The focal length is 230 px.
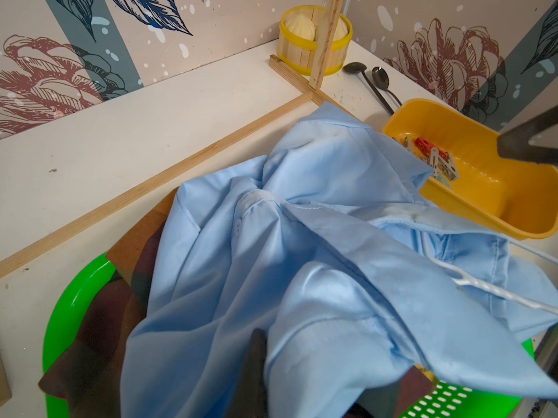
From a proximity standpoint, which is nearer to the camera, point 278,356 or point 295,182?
point 278,356

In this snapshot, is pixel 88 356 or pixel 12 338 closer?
pixel 88 356

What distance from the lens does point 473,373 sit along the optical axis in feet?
0.30

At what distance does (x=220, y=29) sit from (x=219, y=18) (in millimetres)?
21

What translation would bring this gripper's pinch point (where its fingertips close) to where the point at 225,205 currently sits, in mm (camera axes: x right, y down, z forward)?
(-35, -51, 83)

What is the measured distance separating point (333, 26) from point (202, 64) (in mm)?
332

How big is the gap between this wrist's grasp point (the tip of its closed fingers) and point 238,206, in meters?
0.09

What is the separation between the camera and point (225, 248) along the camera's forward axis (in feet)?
0.54

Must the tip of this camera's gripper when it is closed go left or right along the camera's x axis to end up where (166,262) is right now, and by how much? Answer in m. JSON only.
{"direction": "left", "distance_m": 0.072}

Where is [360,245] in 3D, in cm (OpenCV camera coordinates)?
(3.8, 1.6, 11.5)

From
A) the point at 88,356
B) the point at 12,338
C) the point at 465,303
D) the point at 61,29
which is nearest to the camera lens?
the point at 465,303

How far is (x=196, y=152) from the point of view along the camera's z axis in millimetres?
404

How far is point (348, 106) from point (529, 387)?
484 mm

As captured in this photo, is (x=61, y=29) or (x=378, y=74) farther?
(x=378, y=74)

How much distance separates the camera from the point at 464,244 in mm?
171

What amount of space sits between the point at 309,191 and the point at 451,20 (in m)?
0.58

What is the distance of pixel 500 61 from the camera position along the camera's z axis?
1.632ft

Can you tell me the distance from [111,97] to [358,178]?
53.8cm

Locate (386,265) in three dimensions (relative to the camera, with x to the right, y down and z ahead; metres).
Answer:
(0.046, 0.023, 0.105)

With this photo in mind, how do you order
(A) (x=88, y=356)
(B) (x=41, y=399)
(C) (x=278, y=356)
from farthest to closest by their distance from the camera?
(B) (x=41, y=399)
(A) (x=88, y=356)
(C) (x=278, y=356)

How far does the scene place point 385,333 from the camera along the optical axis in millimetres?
90

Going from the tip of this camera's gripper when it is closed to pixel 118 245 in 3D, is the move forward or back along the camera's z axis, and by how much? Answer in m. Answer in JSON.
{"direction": "forward", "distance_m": 0.077}

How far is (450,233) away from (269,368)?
0.15 metres

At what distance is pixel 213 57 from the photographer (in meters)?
0.57

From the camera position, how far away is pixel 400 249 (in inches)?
4.47

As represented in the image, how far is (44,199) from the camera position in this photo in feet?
1.09

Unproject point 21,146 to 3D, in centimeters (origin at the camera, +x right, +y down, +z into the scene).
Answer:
(-44.6, -10.2, 37.2)
